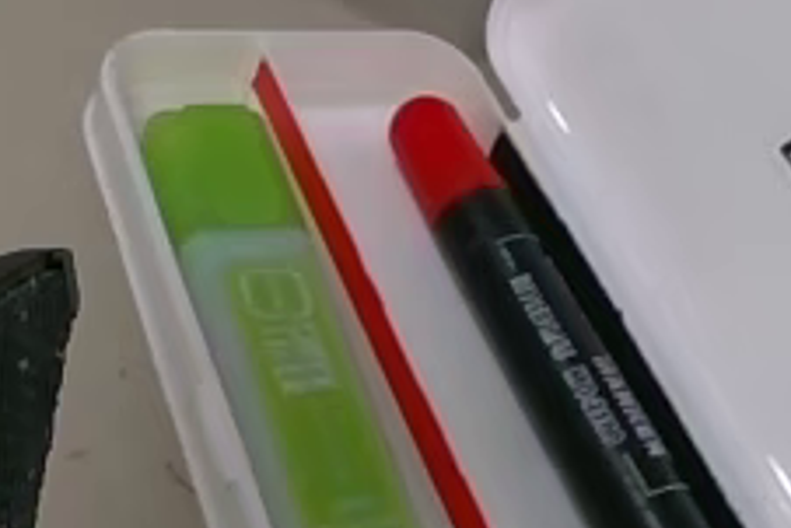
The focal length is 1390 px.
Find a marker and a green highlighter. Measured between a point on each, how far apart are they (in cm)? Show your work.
Marker: at (621, 470), depth ≈ 23.6 cm
Green highlighter: at (257, 277), depth ≈ 25.2 cm
Offset across the image ≈ 7.1 cm
Depth offset = 25.2 - 23.6 = 1.6 cm
Distance = sqrt(offset across the image^2 + depth offset^2) = sqrt(7.1^2 + 1.6^2) = 7.3 cm
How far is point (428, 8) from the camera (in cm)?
35.4
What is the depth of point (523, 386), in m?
0.25
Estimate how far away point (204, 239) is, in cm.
25.3
